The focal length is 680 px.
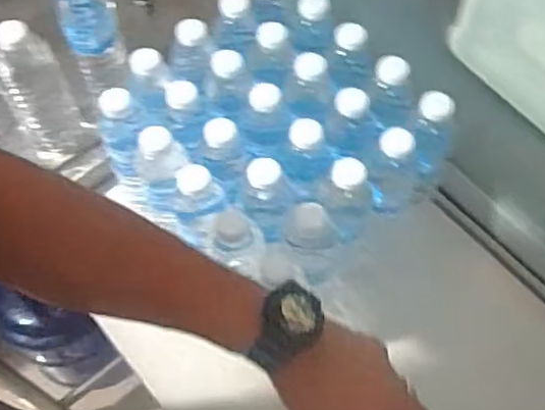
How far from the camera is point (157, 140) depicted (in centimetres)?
68.1

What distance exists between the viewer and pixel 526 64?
62.0cm

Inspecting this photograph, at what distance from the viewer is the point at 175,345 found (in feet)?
4.696

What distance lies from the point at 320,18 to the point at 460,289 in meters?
0.355

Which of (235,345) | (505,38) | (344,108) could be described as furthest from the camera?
(344,108)

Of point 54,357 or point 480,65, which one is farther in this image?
point 54,357

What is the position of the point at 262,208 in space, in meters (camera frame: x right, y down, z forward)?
(-0.011, 0.004, 0.722)

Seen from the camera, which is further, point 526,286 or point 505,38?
point 526,286

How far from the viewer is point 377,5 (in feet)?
2.859

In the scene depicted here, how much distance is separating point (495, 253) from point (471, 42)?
269 millimetres

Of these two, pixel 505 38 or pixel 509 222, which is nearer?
pixel 505 38

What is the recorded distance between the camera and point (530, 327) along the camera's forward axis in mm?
774

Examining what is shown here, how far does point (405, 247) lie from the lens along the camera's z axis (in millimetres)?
826

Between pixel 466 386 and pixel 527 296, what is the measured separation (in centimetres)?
12.6

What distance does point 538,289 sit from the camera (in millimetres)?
781

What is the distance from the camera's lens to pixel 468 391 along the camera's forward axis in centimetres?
76.1

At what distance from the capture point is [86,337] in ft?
4.480

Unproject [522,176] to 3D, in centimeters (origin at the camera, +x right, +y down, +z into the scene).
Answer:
(32.6, -3.7, 88.0)

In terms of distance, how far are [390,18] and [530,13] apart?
29.1 cm

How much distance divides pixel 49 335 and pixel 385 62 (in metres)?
0.898

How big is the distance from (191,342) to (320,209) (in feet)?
2.712

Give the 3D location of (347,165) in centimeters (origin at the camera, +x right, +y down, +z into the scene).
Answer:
(7.4, -3.8, 65.9)

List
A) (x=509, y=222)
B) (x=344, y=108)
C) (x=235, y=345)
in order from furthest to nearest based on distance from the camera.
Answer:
(x=509, y=222) > (x=344, y=108) > (x=235, y=345)
